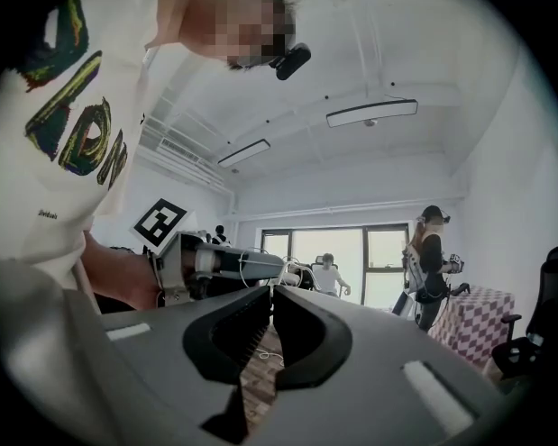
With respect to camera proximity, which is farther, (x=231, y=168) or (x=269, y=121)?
(x=231, y=168)

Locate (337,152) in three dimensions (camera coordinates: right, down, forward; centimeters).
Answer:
(132.3, -157.3, 272.7)

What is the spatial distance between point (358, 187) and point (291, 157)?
1649mm

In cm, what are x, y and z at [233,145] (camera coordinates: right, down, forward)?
(-104.9, -178.0, 277.4)

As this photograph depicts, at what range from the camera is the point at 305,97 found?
169.6 cm

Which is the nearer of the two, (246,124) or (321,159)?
(246,124)

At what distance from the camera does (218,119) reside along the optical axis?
6.821ft

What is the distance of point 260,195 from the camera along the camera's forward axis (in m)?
3.719

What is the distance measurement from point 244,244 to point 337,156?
339.7cm

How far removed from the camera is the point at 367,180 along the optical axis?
2.524 meters

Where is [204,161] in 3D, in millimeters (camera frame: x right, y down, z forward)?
(-1922, -1578, 3054)

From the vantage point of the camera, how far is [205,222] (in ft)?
11.732

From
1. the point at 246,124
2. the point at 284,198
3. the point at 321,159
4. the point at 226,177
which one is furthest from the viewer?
the point at 226,177

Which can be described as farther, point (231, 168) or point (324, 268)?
point (231, 168)

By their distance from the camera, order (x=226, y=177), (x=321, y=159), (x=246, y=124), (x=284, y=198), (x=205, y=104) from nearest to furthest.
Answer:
1. (x=205, y=104)
2. (x=246, y=124)
3. (x=321, y=159)
4. (x=284, y=198)
5. (x=226, y=177)

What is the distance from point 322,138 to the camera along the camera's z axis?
242.9cm

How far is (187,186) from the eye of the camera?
3.067 m

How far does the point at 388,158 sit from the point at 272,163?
9.004 ft

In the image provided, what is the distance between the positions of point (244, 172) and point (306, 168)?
1745 millimetres

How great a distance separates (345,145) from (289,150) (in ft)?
4.016

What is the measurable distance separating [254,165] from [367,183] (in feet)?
8.954

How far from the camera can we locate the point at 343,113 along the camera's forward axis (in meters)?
1.424

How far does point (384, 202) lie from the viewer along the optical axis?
7.542 feet
